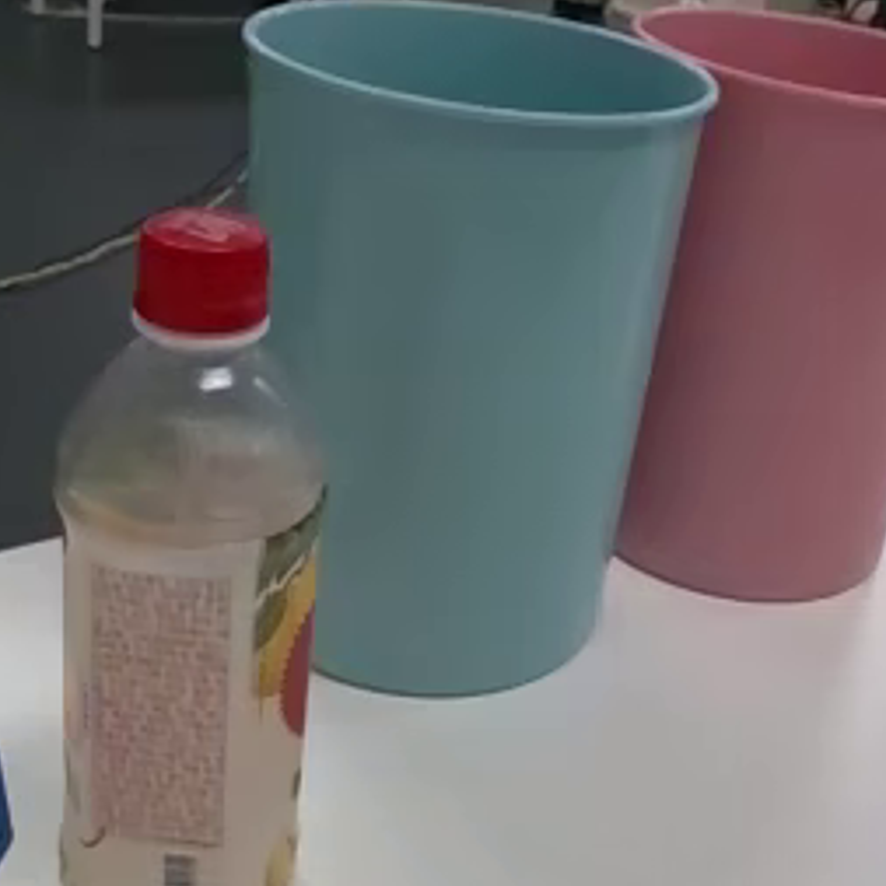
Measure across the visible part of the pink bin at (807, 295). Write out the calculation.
Physical size ≈ 26.7 cm
Opposite edges: (807, 600), (831, 19)
Size in the image = √((831 - 807)² + (600 - 19)²) = 581 px
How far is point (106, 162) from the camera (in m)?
3.583
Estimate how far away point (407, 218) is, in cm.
42.1
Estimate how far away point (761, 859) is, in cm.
44.4
